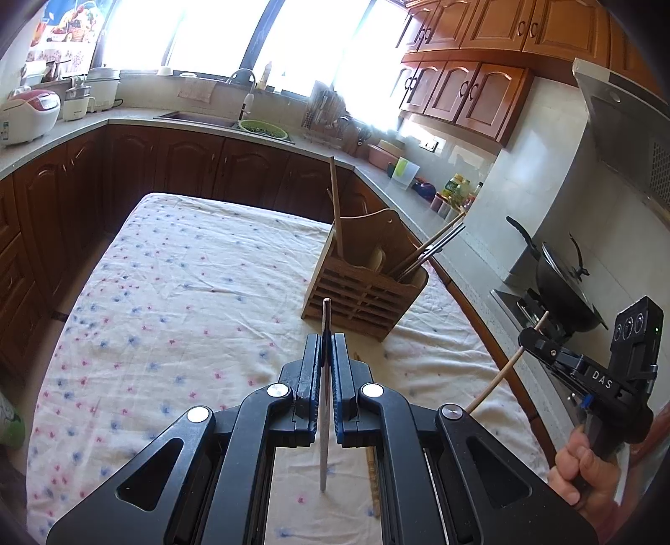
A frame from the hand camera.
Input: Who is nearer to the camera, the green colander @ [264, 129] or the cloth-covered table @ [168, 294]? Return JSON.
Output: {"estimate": "cloth-covered table"}
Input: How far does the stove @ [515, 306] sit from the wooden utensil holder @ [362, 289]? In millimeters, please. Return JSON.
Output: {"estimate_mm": 588}
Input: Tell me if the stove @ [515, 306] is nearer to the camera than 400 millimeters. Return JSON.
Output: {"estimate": false}
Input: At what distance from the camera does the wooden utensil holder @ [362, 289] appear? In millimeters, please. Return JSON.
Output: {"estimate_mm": 351}
